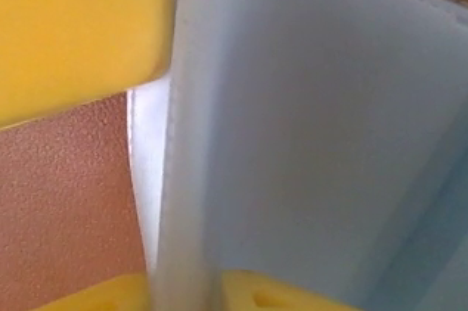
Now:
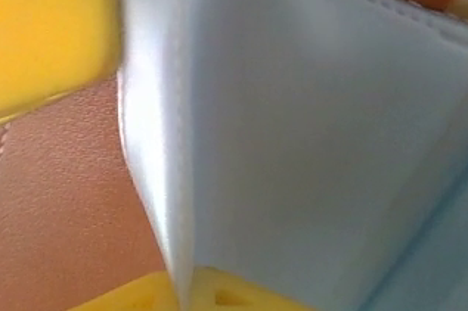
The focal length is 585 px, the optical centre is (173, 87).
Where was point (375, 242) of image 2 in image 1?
[383, 244]
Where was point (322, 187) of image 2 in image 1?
[330, 189]
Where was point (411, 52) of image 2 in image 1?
[426, 51]
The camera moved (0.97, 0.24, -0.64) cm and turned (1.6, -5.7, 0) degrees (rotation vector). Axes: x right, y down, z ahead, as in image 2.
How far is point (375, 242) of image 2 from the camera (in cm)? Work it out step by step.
Match in image 1: (383, 244)
Lens distortion: small
Corrected for the turn = (383, 244) rotated by (-1.6, 5.7, 0) degrees = (453, 269)
Parallax in x = 453 - 375 = 78 px
Pixels from centre = 453 - 173 = 280 px
Depth = (focal length * move right - pixels from centre * move ahead) / parallax = (585 * 0.97 - 280 * (-0.64)) / 78 = (567.45 - (-179.2)) / 78 = 746.65 / 78 = 9.6 cm
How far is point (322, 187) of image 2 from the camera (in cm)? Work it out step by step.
Match in image 1: (330, 189)
Lens distortion: small
Corrected for the turn = (330, 189) rotated by (-1.6, 5.7, 0) degrees = (395, 210)
Parallax in x = 395 - 322 = 73 px
Pixels from centre = 395 - 173 = 222 px
Depth = (focal length * move right - pixels from centre * move ahead) / parallax = (585 * 0.97 - 222 * (-0.64)) / 73 = (567.45 - (-142.08)) / 73 = 709.53 / 73 = 9.7 cm
